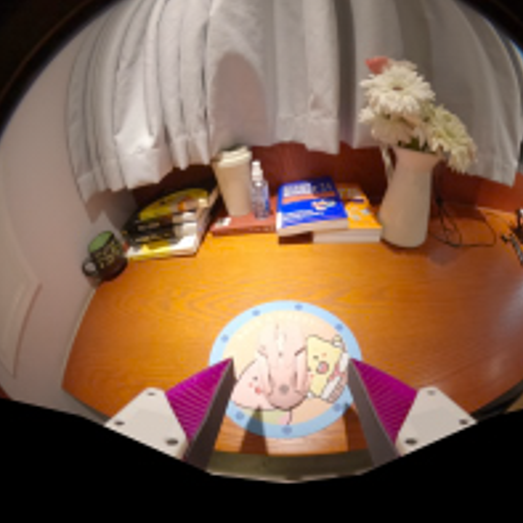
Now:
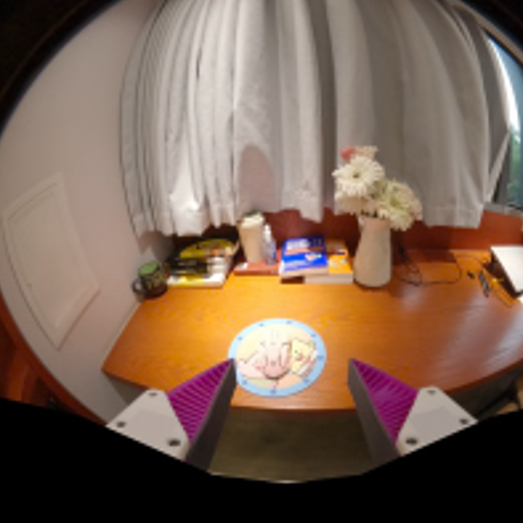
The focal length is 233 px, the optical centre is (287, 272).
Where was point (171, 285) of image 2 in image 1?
[131, 258]
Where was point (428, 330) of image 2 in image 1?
[480, 311]
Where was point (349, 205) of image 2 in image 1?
[384, 130]
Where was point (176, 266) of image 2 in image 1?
[136, 232]
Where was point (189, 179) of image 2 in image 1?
[142, 108]
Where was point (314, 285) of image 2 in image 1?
[327, 245]
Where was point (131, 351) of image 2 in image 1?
[87, 361]
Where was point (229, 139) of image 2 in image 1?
[201, 49]
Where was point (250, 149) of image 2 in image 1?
[232, 58]
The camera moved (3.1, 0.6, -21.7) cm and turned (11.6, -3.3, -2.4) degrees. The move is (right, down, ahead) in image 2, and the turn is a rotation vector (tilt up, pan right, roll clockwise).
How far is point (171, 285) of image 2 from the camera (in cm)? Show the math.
In image 1: (131, 258)
Lens distortion: too large to triangulate
Depth ≈ 73.4 cm
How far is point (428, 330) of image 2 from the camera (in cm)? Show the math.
In image 1: (480, 311)
Lens distortion: too large to triangulate
Depth ≈ 49.8 cm
